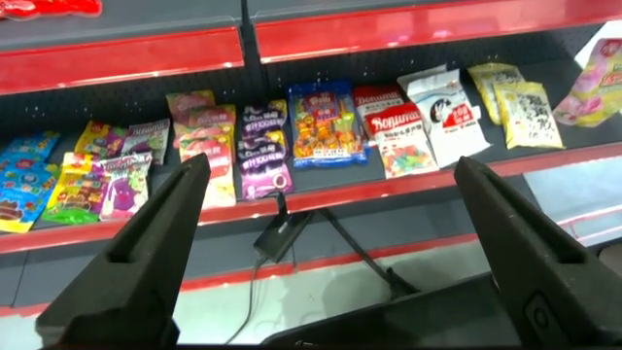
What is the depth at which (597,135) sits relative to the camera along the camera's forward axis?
2.460 ft

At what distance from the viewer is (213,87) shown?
0.788m

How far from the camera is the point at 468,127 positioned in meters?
0.725

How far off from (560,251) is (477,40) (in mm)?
874

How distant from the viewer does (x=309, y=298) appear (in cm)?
104.4

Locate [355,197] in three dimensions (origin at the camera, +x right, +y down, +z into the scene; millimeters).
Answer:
(101, 31, 713)

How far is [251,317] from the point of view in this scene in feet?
3.347

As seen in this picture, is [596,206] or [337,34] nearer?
[337,34]

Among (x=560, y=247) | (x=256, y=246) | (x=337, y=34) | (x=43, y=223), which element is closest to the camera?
(x=560, y=247)

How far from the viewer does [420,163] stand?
705 millimetres

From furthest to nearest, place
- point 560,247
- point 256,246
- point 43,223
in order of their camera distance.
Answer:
1. point 256,246
2. point 43,223
3. point 560,247

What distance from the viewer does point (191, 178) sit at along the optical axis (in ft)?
0.362

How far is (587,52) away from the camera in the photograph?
865 mm

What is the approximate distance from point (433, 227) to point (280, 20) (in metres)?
0.904

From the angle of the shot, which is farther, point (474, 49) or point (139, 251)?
point (474, 49)

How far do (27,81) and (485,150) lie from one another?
818mm

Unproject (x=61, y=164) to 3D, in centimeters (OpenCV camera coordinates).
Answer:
(-61.3, -4.9, 77.5)

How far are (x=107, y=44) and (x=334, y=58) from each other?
1.749 feet

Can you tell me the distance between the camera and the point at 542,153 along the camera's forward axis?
28.79 inches

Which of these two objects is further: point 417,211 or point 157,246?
point 417,211

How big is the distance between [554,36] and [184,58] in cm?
93.6

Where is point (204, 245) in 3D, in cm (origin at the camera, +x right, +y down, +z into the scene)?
(-33.9, 19.8, 101.8)

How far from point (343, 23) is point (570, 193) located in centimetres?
128.4
